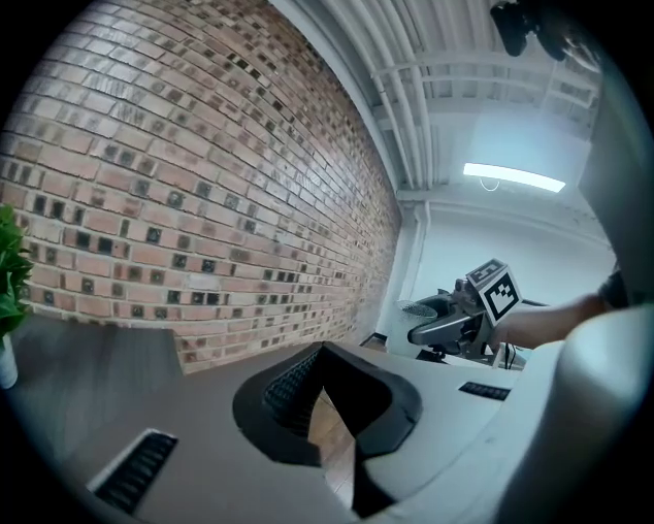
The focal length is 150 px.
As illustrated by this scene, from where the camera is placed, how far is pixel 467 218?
2063mm

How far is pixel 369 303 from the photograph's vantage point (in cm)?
203.6

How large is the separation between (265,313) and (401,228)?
9.156ft

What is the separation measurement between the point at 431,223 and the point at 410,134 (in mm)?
1691

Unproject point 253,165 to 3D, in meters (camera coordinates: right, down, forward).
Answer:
(-0.280, -0.368, 0.504)

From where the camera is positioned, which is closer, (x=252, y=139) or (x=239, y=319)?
(x=252, y=139)

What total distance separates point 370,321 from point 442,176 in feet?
8.416

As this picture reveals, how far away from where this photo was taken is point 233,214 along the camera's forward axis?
0.496 metres

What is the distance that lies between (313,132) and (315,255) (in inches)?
27.09

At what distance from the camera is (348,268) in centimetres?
129.8

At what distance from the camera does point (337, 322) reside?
1.351 metres

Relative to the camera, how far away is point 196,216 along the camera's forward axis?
396 millimetres

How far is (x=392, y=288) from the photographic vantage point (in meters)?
2.665

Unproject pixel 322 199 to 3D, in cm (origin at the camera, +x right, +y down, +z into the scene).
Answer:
(-2.7, -36.3, 86.5)

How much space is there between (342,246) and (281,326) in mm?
698

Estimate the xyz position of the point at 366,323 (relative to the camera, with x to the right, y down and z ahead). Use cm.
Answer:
(58.1, 89.9, 215.7)

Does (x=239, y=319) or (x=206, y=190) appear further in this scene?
(x=239, y=319)

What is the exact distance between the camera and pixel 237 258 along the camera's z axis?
21.44 inches

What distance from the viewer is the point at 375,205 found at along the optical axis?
1.558 meters

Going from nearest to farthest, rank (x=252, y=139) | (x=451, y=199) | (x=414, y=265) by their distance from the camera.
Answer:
(x=252, y=139) → (x=451, y=199) → (x=414, y=265)

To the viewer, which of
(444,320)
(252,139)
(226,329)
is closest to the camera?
(444,320)

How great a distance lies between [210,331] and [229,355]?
0.535ft

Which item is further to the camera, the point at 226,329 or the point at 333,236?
the point at 333,236
